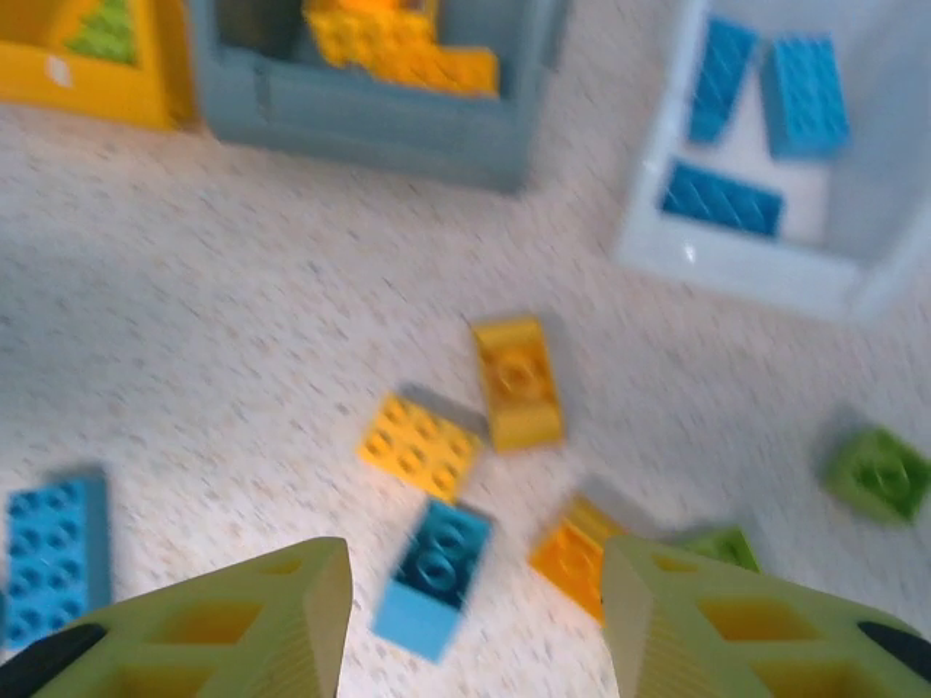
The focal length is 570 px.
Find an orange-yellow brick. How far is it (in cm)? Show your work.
Pixel: (409, 442)
Edge pixels: (372, 423), (469, 473)
Size in pixels = sqrt((469 - 372)**2 + (473 - 423)**2) = 109 px
True size ~ 4.8 cm
Distance = focal length * true size / size in pixels = 570 * 4.8 / 109 = 25.1 cm
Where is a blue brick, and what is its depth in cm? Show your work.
Pixel: (418, 617)
Edge pixels: (404, 647), (463, 511)
Size in pixels = sqrt((463 - 404)**2 + (647 - 511)**2) = 148 px
True size ~ 5.9 cm
Distance = focal length * true size / size in pixels = 570 * 5.9 / 148 = 22.7 cm
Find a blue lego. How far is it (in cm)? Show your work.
Pixel: (800, 79)
Edge pixels: (795, 37), (811, 157)
Size in pixels = sqrt((811 - 795)**2 + (157 - 37)**2) = 121 px
True size ~ 6.5 cm
Distance = focal length * true size / size in pixels = 570 * 6.5 / 121 = 30.6 cm
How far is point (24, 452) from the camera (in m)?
0.265
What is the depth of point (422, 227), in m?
0.296
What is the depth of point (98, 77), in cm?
27.0
